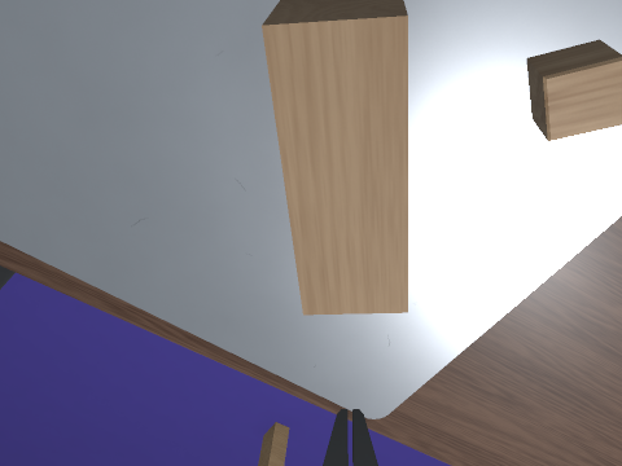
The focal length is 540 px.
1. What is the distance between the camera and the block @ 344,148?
Around 8.3in.
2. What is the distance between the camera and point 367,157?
Around 8.3in.
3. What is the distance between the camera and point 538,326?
Around 12.7in.
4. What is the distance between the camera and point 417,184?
Around 10.9in.
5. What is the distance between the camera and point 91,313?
Around 62.6in.
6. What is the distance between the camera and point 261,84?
Around 10.1in.
